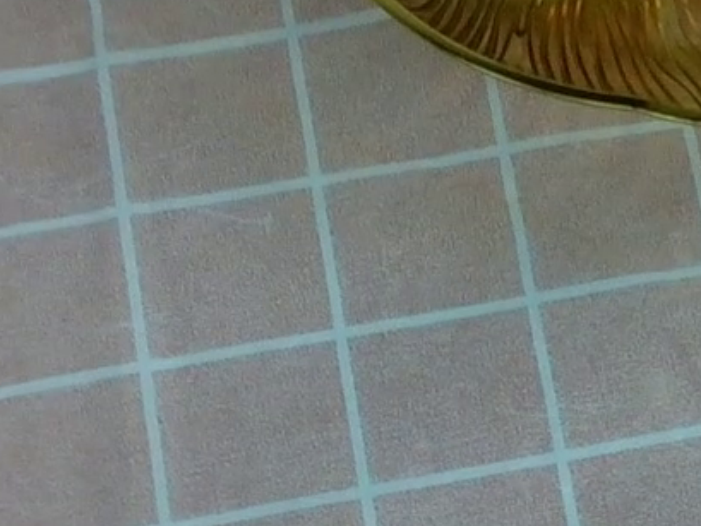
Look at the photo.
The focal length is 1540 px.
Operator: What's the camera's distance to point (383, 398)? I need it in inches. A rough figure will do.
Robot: about 15 inches
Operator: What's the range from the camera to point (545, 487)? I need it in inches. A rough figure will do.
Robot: about 14 inches
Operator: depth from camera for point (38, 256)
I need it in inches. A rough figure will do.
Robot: about 15 inches
